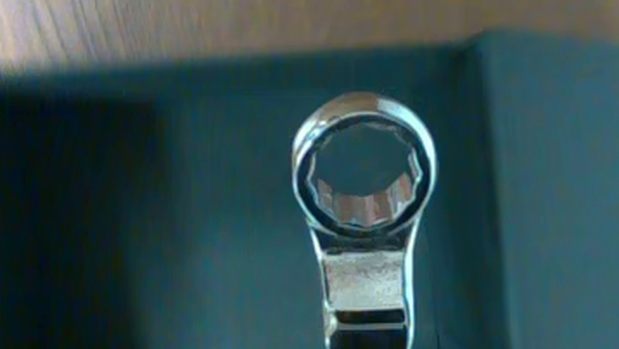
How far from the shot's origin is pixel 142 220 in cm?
25.9

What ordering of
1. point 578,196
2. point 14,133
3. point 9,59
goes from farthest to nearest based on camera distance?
point 9,59, point 14,133, point 578,196

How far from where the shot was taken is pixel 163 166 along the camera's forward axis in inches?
10.24

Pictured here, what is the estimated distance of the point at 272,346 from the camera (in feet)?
0.858

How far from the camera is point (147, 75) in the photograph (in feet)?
0.683

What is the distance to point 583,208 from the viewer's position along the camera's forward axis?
0.688 ft

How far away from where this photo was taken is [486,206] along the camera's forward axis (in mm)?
199

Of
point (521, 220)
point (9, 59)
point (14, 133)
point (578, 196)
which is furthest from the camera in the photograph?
point (9, 59)

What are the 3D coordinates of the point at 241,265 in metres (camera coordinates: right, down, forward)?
(-0.031, 0.042, 0.262)

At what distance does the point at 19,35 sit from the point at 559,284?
0.247 m

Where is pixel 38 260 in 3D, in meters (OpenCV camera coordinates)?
(-0.116, 0.037, 0.252)

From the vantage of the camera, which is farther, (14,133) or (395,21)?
(395,21)

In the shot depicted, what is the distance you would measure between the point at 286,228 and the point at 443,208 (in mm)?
73

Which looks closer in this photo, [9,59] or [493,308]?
[493,308]

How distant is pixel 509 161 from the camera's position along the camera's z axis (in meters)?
0.187

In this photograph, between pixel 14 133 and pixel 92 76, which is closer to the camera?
pixel 92 76

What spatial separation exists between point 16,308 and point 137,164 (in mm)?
75

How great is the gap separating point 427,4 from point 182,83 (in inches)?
4.90

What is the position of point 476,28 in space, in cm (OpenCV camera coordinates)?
(8.3, -7.2, 27.4)

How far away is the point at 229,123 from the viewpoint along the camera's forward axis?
262 millimetres

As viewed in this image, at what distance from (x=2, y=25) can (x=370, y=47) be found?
0.531 ft

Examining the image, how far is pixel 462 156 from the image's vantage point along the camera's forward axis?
22.0 centimetres

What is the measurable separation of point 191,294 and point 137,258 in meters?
0.029
